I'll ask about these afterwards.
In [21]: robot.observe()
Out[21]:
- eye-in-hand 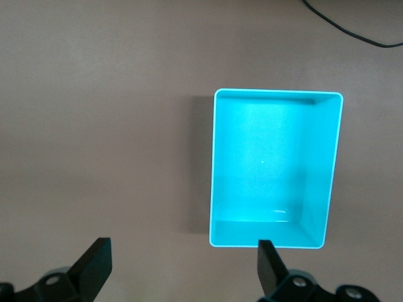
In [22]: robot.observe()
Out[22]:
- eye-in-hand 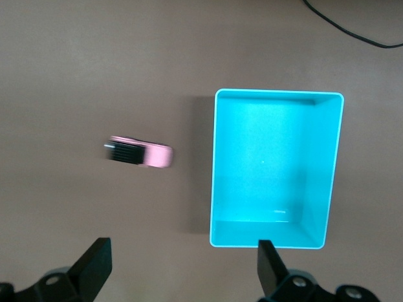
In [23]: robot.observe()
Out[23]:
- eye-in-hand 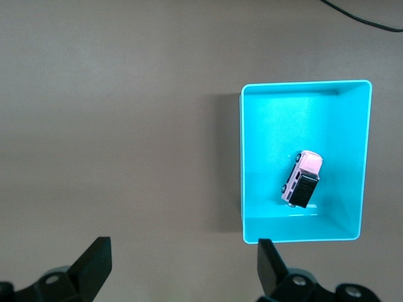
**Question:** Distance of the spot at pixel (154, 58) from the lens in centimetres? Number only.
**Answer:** 54.5

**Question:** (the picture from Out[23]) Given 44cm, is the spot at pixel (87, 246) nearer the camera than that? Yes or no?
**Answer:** no

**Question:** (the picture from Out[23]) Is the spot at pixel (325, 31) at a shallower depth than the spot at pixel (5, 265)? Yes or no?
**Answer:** yes

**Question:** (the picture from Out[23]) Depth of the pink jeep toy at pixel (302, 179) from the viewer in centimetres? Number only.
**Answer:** 54.0

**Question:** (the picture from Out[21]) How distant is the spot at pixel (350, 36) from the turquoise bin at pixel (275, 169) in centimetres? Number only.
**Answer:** 32.9

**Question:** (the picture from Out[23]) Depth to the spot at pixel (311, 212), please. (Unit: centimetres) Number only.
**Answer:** 59.6

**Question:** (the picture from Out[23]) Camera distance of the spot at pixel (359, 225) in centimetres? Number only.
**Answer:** 48.5

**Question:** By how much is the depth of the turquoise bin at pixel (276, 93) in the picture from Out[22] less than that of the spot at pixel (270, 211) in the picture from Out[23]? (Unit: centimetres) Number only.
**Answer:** 14.7

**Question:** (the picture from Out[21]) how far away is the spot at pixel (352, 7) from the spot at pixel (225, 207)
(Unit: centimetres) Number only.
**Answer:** 51.6

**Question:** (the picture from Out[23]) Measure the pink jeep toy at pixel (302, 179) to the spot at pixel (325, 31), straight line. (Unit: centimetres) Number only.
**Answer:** 32.1

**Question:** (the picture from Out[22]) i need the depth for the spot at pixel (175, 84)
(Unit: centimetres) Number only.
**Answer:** 55.1

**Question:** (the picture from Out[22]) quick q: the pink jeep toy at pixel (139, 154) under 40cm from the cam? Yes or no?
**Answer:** no

